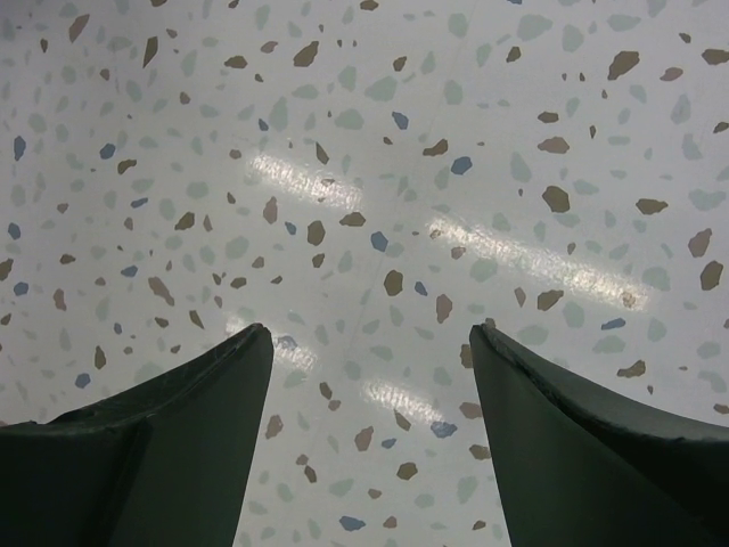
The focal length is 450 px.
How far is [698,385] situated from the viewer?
300 mm

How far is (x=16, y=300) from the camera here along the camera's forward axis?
0.392 meters

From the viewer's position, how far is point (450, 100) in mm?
328

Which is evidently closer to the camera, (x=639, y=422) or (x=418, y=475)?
(x=639, y=422)

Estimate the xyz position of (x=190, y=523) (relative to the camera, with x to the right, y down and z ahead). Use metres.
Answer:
(-0.035, 0.047, 0.086)

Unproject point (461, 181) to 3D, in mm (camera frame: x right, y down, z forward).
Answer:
(64, -72, 326)

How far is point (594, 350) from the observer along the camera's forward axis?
1.020 feet

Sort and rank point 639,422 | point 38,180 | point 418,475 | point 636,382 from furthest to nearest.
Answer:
point 38,180 → point 418,475 → point 636,382 → point 639,422

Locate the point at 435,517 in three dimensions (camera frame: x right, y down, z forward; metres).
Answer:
(0.046, 0.176, 0.329)

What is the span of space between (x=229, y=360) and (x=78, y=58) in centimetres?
40.9

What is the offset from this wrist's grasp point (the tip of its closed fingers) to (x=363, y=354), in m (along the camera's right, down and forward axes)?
(-0.006, 0.038, 0.190)

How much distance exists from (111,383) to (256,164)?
222 mm

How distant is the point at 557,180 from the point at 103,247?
36.8 cm

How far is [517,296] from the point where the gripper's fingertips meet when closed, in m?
0.200

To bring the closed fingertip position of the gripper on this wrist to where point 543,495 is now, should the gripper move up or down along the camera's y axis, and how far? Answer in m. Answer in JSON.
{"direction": "down", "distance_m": 0.024}

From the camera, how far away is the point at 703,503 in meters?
0.049

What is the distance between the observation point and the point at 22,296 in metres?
0.391

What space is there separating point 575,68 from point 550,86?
2.0 cm

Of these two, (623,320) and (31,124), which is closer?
(623,320)

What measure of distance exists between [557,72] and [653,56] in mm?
63

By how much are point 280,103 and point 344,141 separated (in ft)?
0.201

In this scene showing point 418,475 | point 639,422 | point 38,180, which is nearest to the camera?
point 639,422

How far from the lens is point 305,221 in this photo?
13.65 inches

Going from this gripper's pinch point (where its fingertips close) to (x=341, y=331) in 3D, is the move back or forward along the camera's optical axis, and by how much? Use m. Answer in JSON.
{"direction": "forward", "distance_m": 0.193}

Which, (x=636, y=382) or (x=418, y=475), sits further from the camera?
(x=418, y=475)

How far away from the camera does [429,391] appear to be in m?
0.331

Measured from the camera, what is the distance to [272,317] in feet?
1.153
